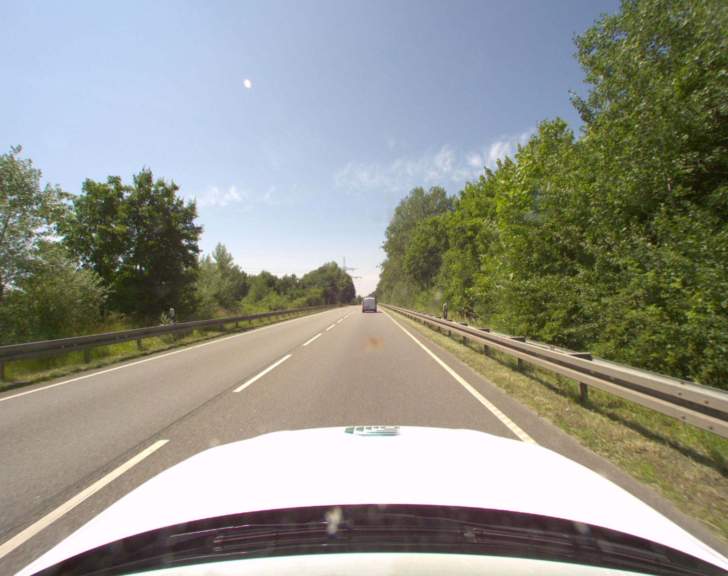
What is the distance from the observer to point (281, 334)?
15668mm

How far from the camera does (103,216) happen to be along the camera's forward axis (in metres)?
17.8

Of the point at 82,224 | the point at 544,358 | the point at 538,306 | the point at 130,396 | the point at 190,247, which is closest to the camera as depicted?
the point at 544,358

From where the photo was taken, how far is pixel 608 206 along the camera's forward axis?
678cm

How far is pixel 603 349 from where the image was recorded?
21.4 ft

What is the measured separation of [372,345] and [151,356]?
6.59 metres

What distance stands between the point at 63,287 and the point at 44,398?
34.7 feet

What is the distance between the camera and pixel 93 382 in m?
6.67

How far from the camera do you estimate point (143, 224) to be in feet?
59.9

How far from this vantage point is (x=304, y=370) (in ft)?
24.6

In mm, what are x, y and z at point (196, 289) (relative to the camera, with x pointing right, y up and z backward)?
(-11820, -131, -24231)

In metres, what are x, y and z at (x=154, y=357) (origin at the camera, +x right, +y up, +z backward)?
(-5.94, -1.96, -9.70)

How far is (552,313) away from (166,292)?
17.4 meters

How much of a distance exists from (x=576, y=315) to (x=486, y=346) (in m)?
2.15

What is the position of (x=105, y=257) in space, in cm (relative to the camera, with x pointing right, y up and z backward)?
(-1264, 143, -1685)

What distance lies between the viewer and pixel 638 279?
18.9 feet

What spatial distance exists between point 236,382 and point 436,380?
3.64m

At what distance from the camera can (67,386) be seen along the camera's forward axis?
637 centimetres

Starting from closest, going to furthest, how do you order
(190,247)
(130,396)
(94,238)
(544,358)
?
(544,358), (130,396), (94,238), (190,247)

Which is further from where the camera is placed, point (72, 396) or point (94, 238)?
point (94, 238)

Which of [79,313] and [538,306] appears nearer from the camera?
[538,306]

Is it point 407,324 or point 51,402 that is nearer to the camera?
point 51,402

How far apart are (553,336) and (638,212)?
3491mm
